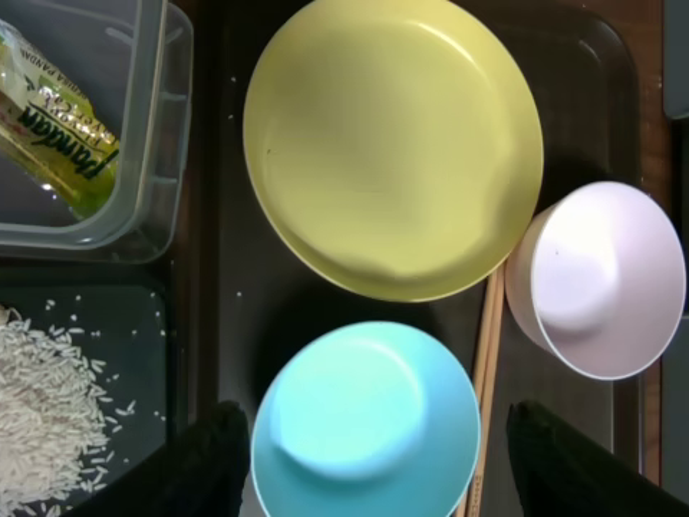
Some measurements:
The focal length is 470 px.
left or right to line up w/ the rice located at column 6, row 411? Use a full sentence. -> The lateral correction needed for the rice located at column 6, row 411 is to the left.
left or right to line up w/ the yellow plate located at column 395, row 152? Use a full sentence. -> The lateral correction needed for the yellow plate located at column 395, row 152 is to the right.
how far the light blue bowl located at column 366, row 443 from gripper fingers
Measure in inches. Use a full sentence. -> The light blue bowl located at column 366, row 443 lies roughly 8 in from the fingertips.
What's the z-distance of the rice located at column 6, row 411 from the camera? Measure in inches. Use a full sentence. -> Measured from the camera, the rice located at column 6, row 411 is 9 in away.
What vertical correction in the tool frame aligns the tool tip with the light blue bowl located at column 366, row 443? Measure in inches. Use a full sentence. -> For the arm to point straight at the light blue bowl located at column 366, row 443, its up/down shift in the end effector's frame is 6 in down.
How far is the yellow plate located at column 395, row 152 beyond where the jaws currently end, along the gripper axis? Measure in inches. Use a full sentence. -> Depth-wise, along the approach, the yellow plate located at column 395, row 152 lies in front of the fingers by 9 in.
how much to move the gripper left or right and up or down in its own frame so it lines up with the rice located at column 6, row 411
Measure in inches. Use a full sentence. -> Aligning the claw with the rice located at column 6, row 411 in the gripper's frame takes 7 in left and 3 in down.
